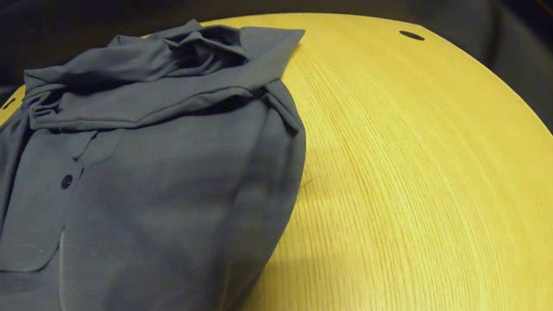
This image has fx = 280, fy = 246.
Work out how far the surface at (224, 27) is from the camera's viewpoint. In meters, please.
That's 0.309 m.
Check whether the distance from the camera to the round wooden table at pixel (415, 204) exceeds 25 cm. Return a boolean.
False
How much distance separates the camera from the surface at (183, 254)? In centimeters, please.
Looks like 15.2 cm.
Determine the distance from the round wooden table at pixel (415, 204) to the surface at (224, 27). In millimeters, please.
~296 mm
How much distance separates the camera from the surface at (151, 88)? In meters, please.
The depth is 0.315 m.
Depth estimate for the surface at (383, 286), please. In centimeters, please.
14.4 cm, roughly.
